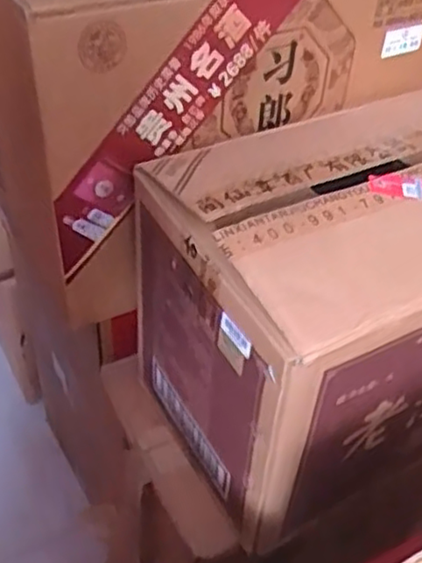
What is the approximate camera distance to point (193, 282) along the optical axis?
50.5 centimetres

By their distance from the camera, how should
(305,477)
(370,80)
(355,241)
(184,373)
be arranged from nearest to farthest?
(355,241) → (305,477) → (184,373) → (370,80)

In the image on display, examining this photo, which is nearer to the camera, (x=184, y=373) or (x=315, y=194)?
(x=315, y=194)

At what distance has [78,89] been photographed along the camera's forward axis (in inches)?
20.18

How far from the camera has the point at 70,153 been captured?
554 millimetres

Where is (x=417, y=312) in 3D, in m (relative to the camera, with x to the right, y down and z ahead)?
(0.139, 0.021, 0.453)

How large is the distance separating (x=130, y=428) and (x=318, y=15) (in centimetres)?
42.5

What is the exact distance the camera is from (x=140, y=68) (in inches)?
20.34

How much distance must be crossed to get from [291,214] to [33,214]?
0.883ft

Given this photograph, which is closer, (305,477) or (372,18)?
(305,477)

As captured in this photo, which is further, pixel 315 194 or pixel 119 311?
pixel 119 311

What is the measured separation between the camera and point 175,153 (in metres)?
0.568

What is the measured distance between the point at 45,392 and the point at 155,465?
56.5 cm

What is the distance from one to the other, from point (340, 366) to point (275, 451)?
0.295 ft

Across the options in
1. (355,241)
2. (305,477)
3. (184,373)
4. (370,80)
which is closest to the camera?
(355,241)

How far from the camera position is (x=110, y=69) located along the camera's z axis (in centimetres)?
50.6

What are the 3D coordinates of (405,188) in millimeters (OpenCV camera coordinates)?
(152, -72, 526)

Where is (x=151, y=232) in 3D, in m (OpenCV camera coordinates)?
(-0.047, -0.039, 0.555)

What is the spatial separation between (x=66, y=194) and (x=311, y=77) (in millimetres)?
240

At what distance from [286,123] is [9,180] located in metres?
0.273

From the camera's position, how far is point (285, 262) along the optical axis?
1.487 feet

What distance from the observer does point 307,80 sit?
0.611 metres

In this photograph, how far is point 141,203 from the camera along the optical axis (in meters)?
0.563
